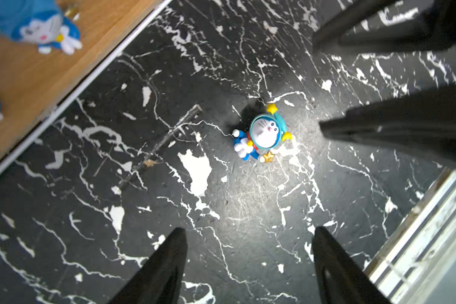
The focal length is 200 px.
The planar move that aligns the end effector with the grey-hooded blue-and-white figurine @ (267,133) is 1.3cm to the right and 0.5cm up.
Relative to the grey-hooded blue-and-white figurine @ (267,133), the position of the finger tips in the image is lower.
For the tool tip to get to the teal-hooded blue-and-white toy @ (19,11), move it 12.0cm to the left, 8.9cm up and 5.6cm forward.
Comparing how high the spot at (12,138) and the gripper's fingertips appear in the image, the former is higher.
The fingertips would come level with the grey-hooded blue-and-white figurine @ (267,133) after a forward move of 8.4cm.
